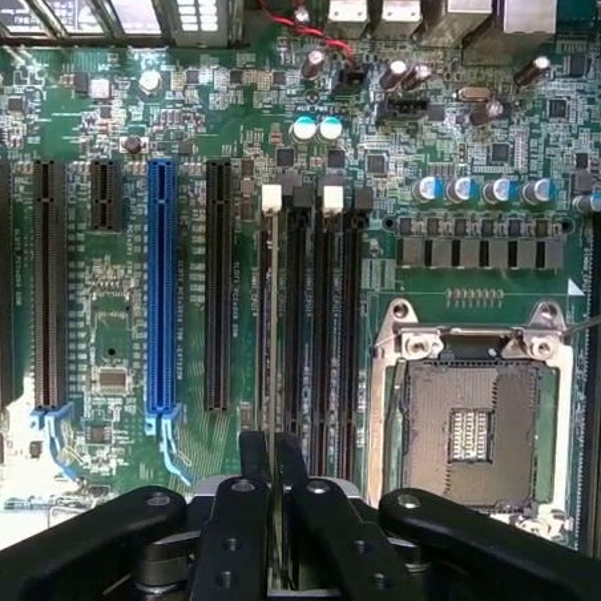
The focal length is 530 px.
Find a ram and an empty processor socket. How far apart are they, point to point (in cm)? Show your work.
Ram: at (271, 323), depth ≈ 18.9 cm
Empty processor socket: at (470, 430), depth ≈ 19.6 cm
Gap in the image plane ≈ 8.6 cm
Depth gap = 19.6 - 18.9 = 0.7 cm
Total distance = √(gap in the image plane² + depth gap²) = √(8.6² + 0.7²) = 8.6 cm
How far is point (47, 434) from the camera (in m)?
0.181
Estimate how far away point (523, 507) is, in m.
0.197
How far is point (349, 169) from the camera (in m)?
0.193
